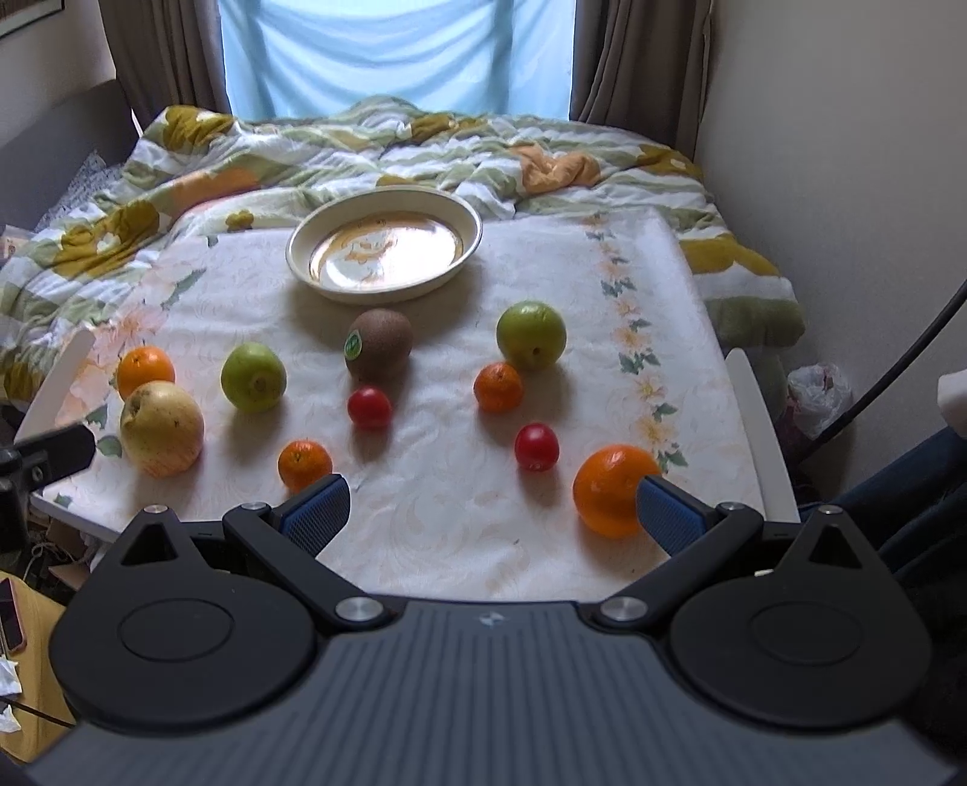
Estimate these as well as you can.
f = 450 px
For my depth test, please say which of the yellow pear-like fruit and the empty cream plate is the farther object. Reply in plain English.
Given the yellow pear-like fruit and the empty cream plate, the farther one from the lens is the empty cream plate.

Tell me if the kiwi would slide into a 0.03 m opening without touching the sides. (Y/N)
N

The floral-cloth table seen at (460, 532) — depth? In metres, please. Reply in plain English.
In camera coordinates, the floral-cloth table has a depth of 0.265 m.

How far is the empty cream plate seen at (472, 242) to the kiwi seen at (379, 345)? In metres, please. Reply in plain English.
Taking depth into account, the empty cream plate and the kiwi are 0.156 m apart.

